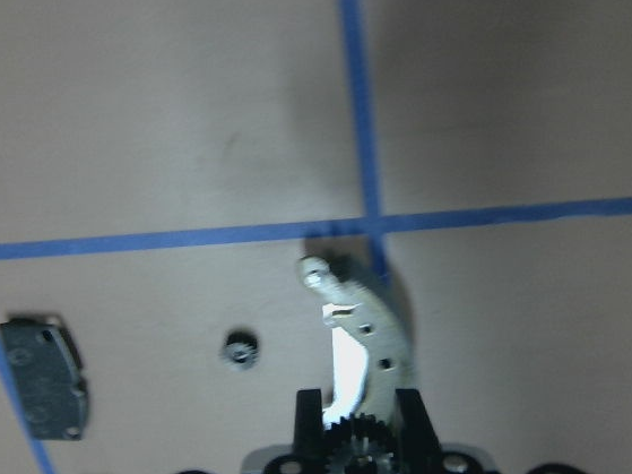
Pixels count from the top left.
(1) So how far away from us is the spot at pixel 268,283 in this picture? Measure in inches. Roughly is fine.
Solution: 12
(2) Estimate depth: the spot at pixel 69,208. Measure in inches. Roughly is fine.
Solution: 11
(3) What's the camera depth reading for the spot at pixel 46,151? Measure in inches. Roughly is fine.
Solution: 11
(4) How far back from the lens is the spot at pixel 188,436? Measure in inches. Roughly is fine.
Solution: 14
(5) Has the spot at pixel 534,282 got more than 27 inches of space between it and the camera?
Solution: no
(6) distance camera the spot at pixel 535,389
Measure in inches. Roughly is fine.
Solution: 13
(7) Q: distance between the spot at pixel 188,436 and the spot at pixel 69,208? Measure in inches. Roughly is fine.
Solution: 7
